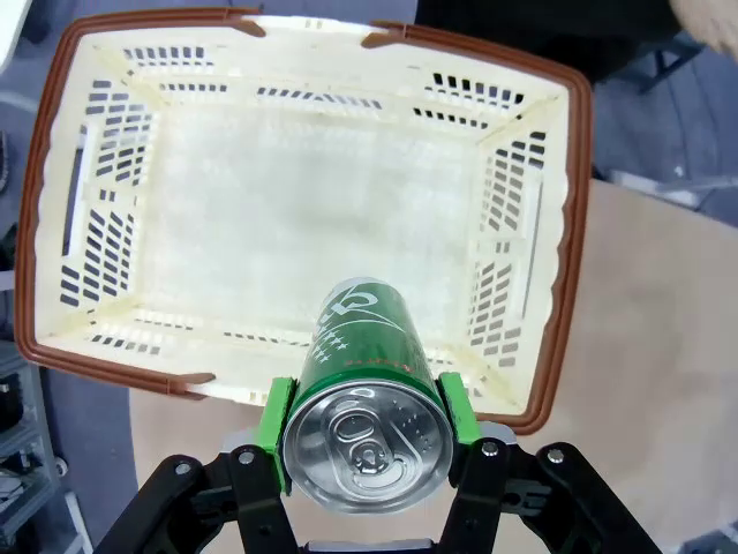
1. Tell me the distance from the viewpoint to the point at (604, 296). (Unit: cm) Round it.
I'd say 47 cm.
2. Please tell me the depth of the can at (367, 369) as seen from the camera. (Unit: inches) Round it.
It's roughly 5 in from the lens.
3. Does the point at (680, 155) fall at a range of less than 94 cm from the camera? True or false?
False
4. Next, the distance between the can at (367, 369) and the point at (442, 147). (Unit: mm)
Roughly 372 mm.
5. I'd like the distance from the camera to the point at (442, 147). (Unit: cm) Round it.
44 cm from the camera.
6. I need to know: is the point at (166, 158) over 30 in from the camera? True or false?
False
